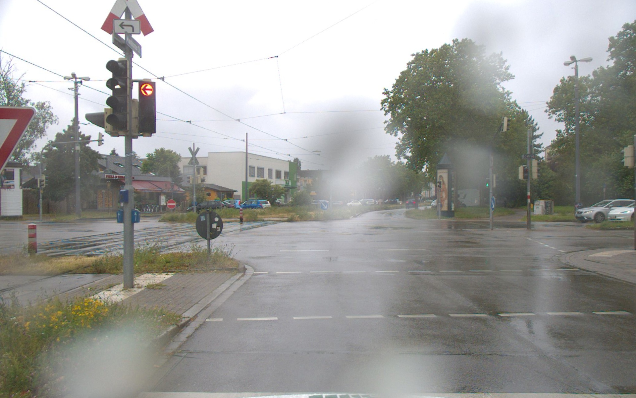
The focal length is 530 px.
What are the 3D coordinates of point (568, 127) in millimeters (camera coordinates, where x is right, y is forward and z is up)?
(19157, 41781, 5074)

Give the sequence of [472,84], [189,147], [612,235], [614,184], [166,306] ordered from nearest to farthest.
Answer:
1. [166,306]
2. [612,235]
3. [189,147]
4. [472,84]
5. [614,184]

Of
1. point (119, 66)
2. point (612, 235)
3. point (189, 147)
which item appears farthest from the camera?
point (189, 147)

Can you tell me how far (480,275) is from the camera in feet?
34.9

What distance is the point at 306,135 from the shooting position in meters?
35.9

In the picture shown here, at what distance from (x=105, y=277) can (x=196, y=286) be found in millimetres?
2251

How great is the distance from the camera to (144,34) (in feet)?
13.3

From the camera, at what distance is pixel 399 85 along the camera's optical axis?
51457mm

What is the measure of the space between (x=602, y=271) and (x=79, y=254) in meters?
12.7

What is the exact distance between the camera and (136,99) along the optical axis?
351 inches

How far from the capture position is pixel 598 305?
25.8 ft

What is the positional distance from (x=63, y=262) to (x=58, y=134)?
43565 millimetres

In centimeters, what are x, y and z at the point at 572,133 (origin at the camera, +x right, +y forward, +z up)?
(2048, 4396, 488)

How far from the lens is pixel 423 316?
6.99 meters

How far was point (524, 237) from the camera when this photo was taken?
19.6 meters

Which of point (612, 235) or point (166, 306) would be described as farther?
point (612, 235)

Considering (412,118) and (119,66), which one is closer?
(119,66)

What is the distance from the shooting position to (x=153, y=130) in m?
8.72

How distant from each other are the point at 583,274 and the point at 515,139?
144ft

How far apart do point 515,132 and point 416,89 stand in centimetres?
1107

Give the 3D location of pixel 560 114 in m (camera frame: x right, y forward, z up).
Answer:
(19.07, 43.03, 6.20)

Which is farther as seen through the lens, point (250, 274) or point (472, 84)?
point (472, 84)

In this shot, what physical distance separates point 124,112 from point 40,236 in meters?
6.89
